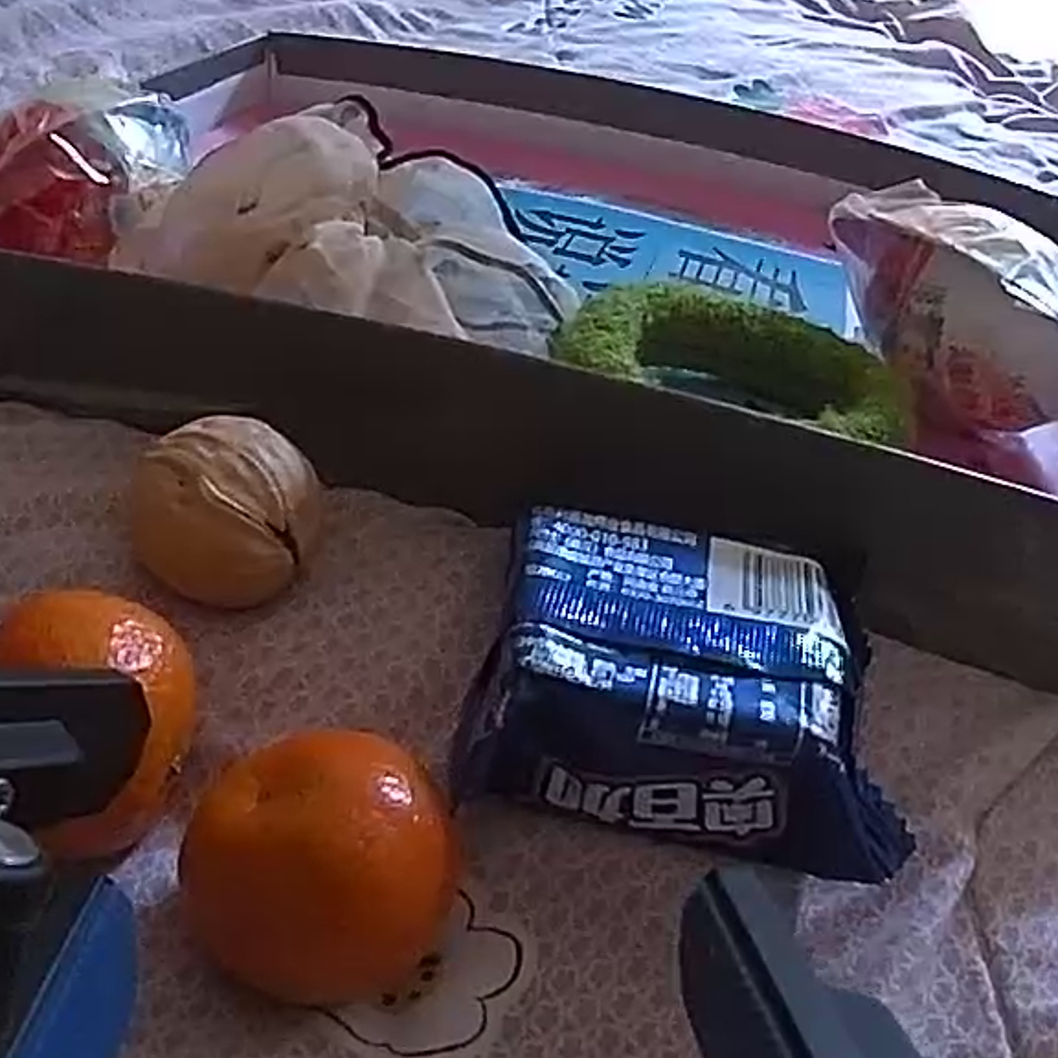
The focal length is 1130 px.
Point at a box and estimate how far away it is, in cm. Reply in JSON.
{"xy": [963, 564], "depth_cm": 18.5}
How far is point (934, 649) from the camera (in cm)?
19.7
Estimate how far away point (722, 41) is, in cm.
52.7
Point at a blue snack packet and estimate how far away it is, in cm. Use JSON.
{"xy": [667, 680], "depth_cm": 15.2}
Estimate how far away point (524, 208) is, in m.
0.335
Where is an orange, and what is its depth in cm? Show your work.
Pixel: (320, 855)
Endpoints: (180, 868), (458, 868)
Size in the image = 458 - 180 = 278 px
Actual size ~ 3.6 cm
Distance = focal length * actual size / size in the image = 1130 * 3.6 / 278 = 14.6 cm
